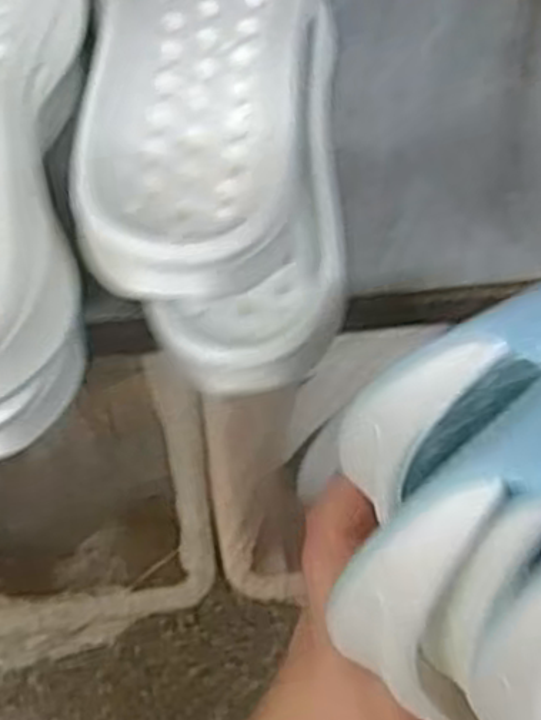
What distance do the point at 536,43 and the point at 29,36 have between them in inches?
9.39

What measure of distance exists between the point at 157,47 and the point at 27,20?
2.12 inches

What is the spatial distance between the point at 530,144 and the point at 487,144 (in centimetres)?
2.0

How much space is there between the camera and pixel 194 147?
39.3 cm

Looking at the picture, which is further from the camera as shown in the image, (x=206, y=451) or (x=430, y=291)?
(x=206, y=451)

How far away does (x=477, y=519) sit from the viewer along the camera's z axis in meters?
0.238

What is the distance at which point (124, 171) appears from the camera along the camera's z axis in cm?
38.3

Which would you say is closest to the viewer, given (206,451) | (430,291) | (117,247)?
(117,247)

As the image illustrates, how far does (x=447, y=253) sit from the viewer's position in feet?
1.519

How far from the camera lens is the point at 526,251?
18.29 inches

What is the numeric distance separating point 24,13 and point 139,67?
5.5 centimetres

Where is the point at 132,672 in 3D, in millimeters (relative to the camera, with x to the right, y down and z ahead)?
(-177, 401, 1332)

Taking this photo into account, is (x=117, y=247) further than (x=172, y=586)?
No

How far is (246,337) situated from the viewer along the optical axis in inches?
16.25

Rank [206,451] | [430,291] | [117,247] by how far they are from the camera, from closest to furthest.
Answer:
[117,247], [430,291], [206,451]

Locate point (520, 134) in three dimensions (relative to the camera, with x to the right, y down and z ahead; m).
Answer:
(0.116, -0.105, 0.483)

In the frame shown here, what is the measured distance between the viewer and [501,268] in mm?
463

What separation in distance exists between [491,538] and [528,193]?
0.272 meters

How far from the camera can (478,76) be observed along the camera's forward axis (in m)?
0.490

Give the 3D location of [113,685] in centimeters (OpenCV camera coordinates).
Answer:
(-20.1, 41.8, 133.4)

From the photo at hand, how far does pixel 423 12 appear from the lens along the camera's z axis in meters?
0.500
